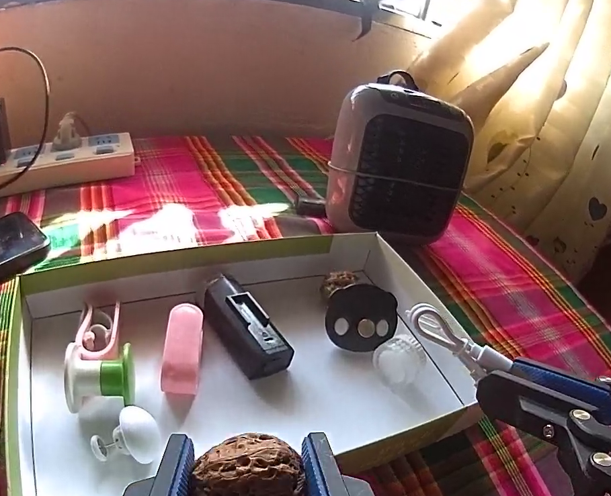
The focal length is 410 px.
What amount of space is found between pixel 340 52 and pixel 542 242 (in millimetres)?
620

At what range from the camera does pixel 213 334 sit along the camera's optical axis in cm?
22.9

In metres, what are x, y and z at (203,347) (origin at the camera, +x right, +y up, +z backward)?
(-0.056, -0.054, -0.220)

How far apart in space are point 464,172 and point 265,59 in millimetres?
325

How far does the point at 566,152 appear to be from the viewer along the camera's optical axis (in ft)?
2.136

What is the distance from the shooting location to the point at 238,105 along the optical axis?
0.548 m

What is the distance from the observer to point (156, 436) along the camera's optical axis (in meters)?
0.153

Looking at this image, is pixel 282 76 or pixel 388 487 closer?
pixel 388 487

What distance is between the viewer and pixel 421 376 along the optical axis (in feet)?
0.783

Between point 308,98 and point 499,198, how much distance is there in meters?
0.416

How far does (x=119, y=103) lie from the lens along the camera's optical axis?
0.482 m

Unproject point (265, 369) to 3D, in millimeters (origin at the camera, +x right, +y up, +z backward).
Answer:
(-20, -63, -207)

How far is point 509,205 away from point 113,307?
726mm

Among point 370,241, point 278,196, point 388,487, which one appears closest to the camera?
point 388,487

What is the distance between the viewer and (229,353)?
0.220 metres

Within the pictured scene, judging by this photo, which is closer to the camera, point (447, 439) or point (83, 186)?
point (447, 439)

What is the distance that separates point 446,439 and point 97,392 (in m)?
0.185

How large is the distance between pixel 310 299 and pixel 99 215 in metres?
0.188

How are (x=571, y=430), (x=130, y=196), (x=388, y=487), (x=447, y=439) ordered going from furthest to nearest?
(x=130, y=196) > (x=447, y=439) > (x=388, y=487) > (x=571, y=430)

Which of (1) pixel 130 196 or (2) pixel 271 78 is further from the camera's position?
(2) pixel 271 78

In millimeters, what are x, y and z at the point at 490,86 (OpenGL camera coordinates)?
(267, 242, -526)

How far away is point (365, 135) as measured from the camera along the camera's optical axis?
1.008 ft

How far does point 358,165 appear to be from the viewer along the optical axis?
31.8 centimetres
